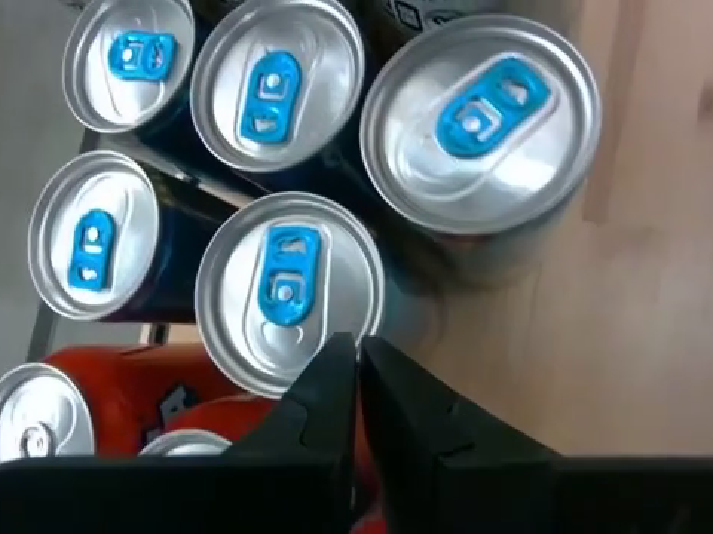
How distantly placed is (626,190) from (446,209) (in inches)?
7.96

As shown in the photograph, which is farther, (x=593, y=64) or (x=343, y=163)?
(x=593, y=64)

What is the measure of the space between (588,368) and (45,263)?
25.6cm

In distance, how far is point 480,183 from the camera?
0.109 meters

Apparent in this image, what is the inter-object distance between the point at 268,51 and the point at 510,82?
6.3 cm

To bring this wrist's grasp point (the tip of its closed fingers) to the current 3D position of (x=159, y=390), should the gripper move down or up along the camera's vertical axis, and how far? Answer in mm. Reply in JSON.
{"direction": "down", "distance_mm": 25}

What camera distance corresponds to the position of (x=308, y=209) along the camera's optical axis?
0.122 metres

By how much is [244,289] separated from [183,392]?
81 millimetres

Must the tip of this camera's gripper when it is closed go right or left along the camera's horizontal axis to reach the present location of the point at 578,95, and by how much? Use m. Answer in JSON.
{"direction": "right", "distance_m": 0.046}

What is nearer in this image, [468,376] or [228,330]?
[228,330]

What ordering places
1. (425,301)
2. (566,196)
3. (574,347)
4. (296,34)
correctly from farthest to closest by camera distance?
1. (425,301)
2. (574,347)
3. (296,34)
4. (566,196)

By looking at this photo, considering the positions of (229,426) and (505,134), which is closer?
(505,134)

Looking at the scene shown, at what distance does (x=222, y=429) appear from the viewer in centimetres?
13.6

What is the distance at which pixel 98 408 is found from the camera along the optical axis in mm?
148

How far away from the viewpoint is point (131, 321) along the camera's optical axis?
0.138 metres

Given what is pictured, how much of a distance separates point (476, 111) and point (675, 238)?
202mm

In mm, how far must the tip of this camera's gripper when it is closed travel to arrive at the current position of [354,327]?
8

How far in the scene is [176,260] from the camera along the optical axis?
135 mm

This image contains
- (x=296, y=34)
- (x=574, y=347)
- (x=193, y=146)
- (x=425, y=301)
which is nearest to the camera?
(x=296, y=34)

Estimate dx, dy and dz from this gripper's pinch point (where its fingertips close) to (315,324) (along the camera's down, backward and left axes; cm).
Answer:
(-0.6, -0.6, 1.0)

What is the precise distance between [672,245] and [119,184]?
261 millimetres

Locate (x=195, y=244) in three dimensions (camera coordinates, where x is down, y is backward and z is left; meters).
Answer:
(-0.007, -0.141, 0.049)

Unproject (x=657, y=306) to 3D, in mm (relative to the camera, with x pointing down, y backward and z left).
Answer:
(20, -258, -152)

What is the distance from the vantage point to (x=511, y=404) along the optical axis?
271 millimetres

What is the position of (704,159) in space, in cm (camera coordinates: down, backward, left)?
(-5.5, -25.9, -17.6)

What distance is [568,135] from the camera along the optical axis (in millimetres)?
106

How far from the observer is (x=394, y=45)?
129 millimetres
